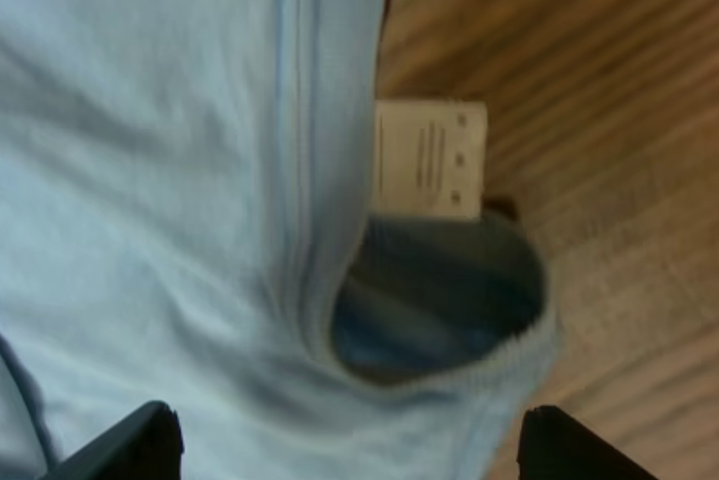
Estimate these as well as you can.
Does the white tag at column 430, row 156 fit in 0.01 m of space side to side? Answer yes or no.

no

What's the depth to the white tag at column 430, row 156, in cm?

13.7

